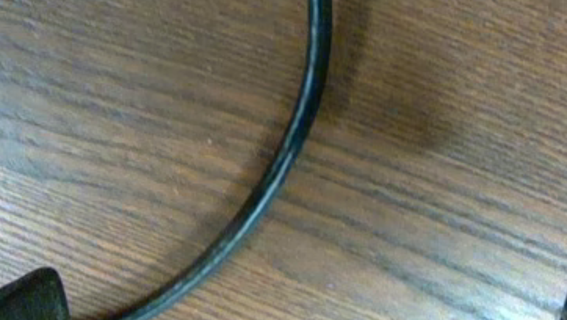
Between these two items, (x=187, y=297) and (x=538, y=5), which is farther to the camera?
(x=187, y=297)

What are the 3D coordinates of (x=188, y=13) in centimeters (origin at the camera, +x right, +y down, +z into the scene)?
(-2.3, -3.6, 12.5)

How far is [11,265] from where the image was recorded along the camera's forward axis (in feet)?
0.46

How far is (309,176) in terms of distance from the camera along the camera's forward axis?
0.13 m

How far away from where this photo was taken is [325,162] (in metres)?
0.13

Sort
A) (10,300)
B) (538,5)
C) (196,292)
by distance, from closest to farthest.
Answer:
1. (10,300)
2. (538,5)
3. (196,292)

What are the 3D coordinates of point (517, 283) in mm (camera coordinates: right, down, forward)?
(63, 33, 134)

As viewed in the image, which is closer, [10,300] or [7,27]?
[10,300]

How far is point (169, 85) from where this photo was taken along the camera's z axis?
5.09 inches

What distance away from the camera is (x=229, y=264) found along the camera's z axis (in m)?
0.14

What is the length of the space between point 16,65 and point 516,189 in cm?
13.1

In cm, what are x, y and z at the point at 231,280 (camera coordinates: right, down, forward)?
(-1.3, 3.1, 13.9)

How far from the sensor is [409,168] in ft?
0.43

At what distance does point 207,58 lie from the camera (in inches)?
5.02

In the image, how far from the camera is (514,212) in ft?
0.43

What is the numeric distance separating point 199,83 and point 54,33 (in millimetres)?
38

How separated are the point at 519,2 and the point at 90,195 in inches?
4.72

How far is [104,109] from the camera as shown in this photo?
0.432 ft

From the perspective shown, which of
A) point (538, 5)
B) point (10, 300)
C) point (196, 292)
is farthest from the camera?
point (196, 292)

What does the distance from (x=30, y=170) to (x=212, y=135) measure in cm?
4.8

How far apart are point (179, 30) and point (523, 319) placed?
4.65 inches

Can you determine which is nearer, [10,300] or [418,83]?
[10,300]

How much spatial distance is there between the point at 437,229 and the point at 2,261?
0.377 ft
